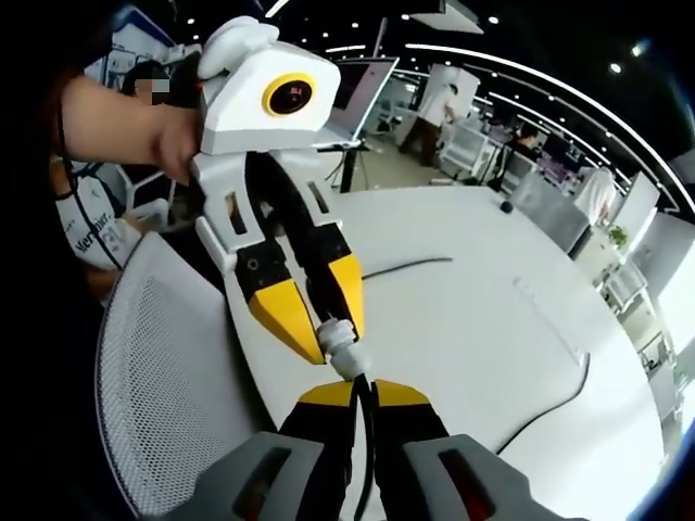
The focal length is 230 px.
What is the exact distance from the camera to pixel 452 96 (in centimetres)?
241.5

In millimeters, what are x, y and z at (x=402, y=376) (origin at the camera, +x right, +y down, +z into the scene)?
(61, 144, 283)

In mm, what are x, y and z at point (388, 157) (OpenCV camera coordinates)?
(460, -1656, 3108)

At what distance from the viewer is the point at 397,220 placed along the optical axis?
0.546 meters

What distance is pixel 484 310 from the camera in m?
0.392

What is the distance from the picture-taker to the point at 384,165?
2.825 m

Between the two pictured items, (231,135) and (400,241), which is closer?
(231,135)

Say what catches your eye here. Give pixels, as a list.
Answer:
- white mesh chair (164, 359)
- thin black cable (366, 437)
- small white cable gland (344, 347)

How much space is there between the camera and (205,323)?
25.3 cm

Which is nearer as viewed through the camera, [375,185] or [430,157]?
[375,185]

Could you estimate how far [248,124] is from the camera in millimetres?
97

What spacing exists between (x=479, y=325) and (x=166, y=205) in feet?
3.655

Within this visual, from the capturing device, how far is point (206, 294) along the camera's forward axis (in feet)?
0.910

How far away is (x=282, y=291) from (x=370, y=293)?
0.273 m

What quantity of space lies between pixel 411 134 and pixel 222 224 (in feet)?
12.516

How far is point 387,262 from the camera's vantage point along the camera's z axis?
435 mm

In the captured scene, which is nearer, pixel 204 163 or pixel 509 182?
pixel 204 163

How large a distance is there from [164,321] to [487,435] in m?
0.434
